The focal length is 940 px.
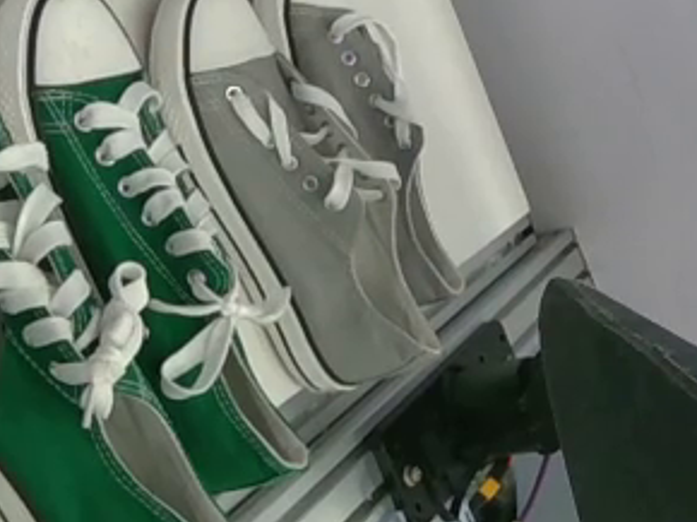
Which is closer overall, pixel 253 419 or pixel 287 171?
pixel 253 419

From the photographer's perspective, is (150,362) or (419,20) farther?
(419,20)

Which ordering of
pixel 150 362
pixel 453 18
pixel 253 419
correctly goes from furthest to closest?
pixel 453 18, pixel 253 419, pixel 150 362

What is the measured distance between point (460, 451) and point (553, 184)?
0.36 metres

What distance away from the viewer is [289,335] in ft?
1.74

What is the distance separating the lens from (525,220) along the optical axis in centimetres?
87.3

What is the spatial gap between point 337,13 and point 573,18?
1.129ft

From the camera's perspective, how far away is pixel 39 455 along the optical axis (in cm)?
36.6

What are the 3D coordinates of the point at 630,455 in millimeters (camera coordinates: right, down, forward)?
(33, 23, 117)

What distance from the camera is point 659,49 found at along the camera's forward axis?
2.715 feet

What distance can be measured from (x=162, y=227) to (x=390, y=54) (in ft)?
0.78

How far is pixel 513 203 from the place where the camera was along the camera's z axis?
84.8 centimetres

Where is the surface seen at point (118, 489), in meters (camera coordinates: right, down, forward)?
(-0.093, 0.091, 0.378)

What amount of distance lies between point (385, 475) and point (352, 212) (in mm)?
182

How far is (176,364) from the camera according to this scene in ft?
1.34

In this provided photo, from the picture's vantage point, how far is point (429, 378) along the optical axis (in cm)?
65.3

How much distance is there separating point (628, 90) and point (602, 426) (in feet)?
2.55

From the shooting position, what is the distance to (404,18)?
0.76 m

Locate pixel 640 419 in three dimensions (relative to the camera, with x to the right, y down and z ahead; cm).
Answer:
(3.3, 1.8, 11.4)

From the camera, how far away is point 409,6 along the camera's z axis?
77.7cm

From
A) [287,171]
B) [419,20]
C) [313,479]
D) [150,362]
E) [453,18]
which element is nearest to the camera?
[150,362]

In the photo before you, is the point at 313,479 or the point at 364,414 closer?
the point at 313,479

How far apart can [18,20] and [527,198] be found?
61.8 centimetres
